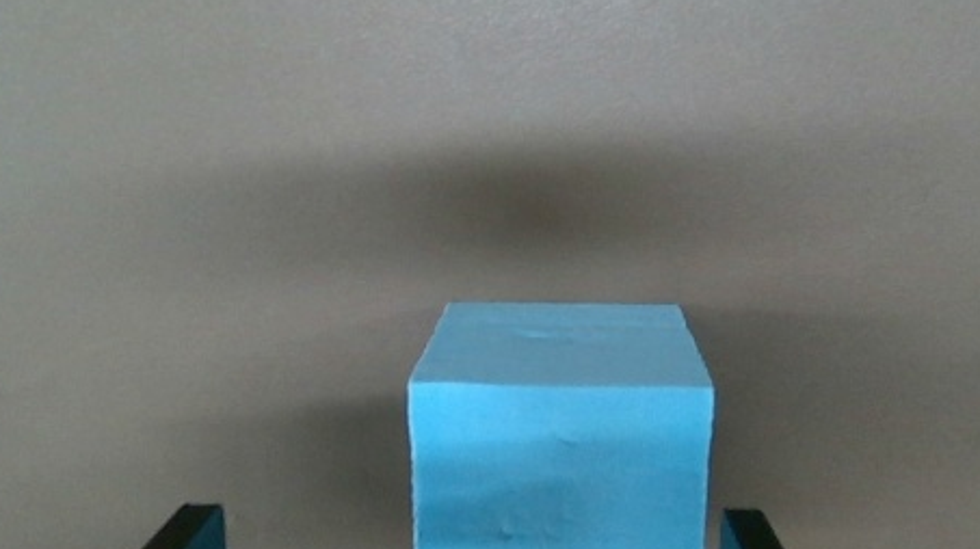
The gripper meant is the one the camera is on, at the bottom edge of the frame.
In the tool frame, what's the up-or-down component of the offset to the sky-blue block located at column 561, row 416 from the tool axis?
[A] 0.023 metres down
[B] 0.023 metres up
-> [B]
which way to nudge the arm for the sky-blue block located at column 561, row 416, left or right
[A] right
[B] left
-> [A]
